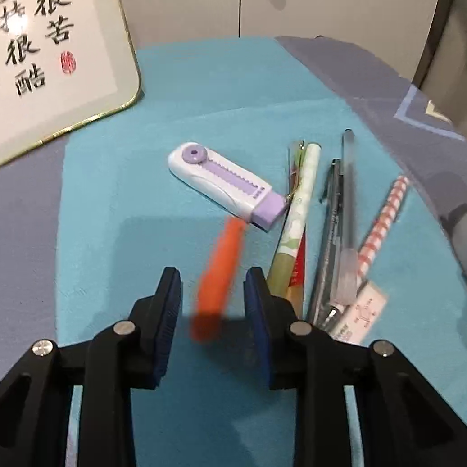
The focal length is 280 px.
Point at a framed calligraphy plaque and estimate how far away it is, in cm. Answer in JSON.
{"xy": [28, 39], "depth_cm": 15.5}
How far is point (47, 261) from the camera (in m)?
0.138
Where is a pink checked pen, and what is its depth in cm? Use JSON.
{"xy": [383, 224], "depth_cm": 14.5}
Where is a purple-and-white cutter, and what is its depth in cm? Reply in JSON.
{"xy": [226, 183], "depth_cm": 15.3}
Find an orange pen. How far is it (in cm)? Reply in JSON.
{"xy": [224, 255], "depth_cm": 13.7}
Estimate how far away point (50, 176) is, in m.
0.177
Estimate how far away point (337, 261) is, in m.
0.127
